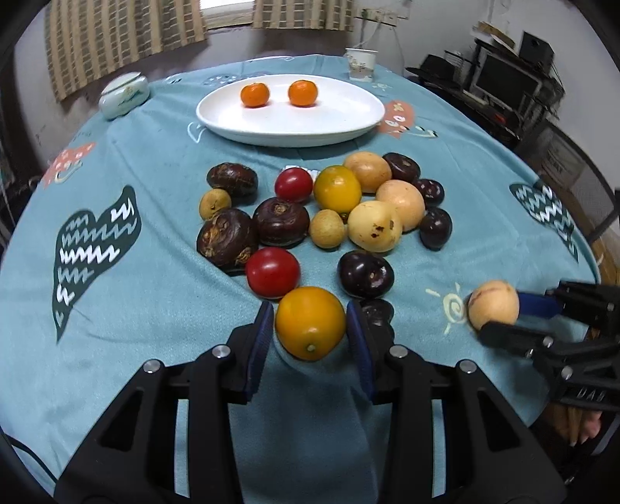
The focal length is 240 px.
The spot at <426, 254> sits 0.17 m from the camera.
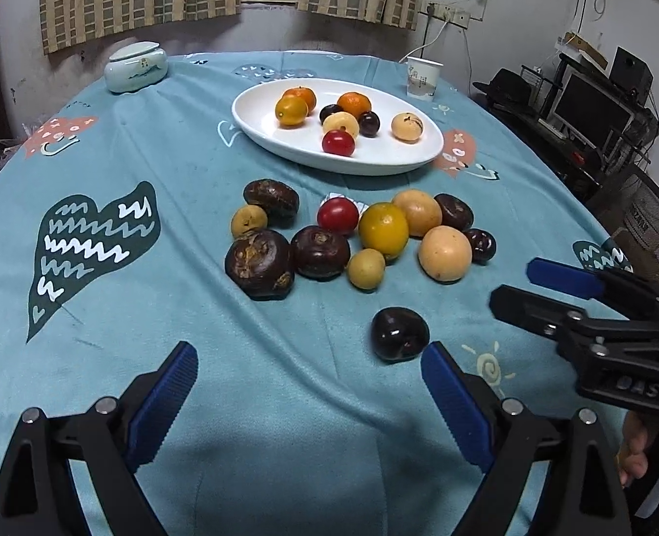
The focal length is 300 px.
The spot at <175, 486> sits 0.11 m from the camera.
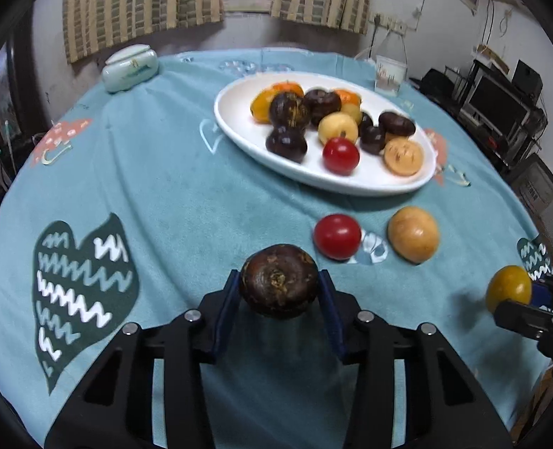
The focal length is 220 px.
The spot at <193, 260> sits 0.14 m from the camera.
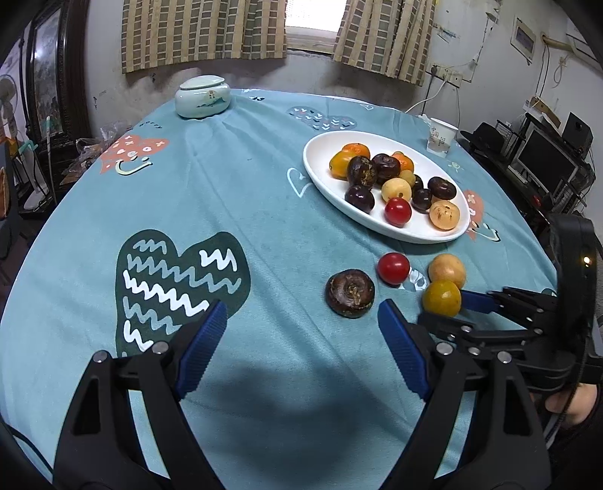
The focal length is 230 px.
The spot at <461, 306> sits 0.20 m from the camera.
